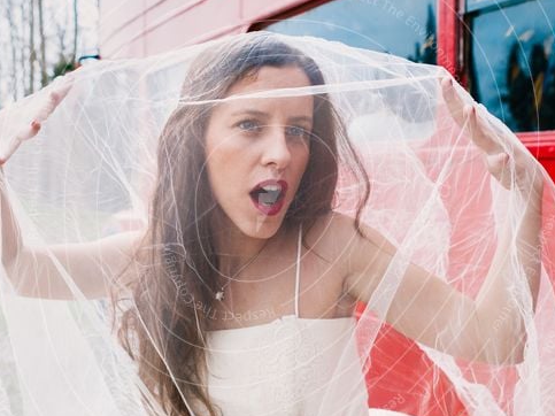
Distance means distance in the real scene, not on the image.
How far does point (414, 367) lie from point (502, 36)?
695mm

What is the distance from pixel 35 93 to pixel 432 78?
76 centimetres

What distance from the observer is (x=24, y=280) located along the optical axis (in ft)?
3.68

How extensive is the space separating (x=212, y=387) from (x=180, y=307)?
0.52 feet

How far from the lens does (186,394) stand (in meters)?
1.11

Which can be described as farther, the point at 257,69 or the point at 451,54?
the point at 451,54

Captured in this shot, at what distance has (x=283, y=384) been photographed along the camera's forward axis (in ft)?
3.46

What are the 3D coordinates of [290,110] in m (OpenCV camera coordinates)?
(0.02, -0.16, 1.03)

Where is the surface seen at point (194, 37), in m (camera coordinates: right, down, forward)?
(-0.22, -0.46, 1.64)

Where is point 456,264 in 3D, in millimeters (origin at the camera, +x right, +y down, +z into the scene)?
(361, 115, 1216)

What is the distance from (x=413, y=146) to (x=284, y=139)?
1.04 ft

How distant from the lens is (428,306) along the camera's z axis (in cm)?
105

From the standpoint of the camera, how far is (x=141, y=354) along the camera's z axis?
1.14 meters

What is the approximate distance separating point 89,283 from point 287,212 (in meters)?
0.41

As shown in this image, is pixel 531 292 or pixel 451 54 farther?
pixel 451 54

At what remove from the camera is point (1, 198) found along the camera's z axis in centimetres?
107

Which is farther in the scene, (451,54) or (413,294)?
(451,54)

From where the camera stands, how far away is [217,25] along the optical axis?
5.15ft

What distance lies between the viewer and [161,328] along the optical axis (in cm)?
112

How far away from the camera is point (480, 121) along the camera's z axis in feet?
3.30

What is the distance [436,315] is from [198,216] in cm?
46
